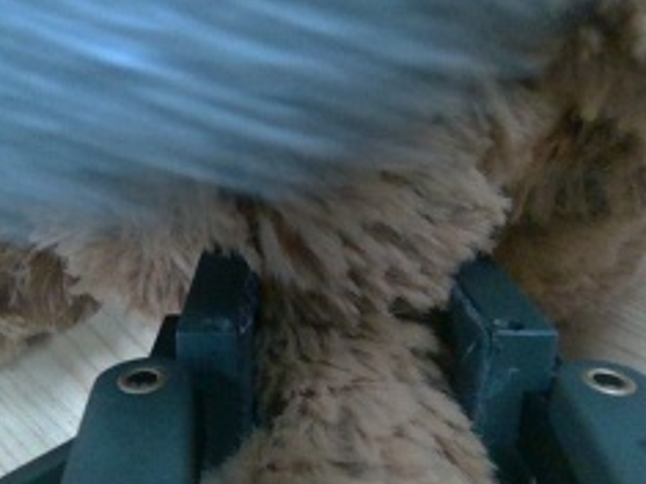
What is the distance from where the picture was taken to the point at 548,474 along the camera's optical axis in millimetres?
71

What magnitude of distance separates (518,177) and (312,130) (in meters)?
0.030

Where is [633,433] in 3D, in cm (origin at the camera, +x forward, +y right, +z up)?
(6.3, 3.2, -2.0)

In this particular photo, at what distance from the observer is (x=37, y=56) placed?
6.6 centimetres

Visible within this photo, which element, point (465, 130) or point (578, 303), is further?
point (578, 303)

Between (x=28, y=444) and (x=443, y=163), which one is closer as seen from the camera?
(x=443, y=163)

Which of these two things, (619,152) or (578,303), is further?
(578,303)

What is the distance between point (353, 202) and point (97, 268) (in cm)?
4.6

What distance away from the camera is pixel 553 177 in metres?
0.088

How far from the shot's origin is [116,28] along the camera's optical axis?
6.4cm

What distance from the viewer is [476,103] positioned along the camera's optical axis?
0.250ft

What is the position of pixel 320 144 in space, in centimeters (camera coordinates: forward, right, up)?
(7.6, 0.0, 1.2)

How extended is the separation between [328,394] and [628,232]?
52mm

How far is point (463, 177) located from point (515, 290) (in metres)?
0.017

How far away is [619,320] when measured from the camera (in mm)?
126

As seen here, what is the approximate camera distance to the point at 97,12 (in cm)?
6.3

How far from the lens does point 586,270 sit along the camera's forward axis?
0.315ft

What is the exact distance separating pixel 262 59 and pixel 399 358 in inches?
1.76

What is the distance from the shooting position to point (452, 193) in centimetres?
8.2

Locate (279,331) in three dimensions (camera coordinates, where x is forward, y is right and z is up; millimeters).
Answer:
(84, -6, -13)
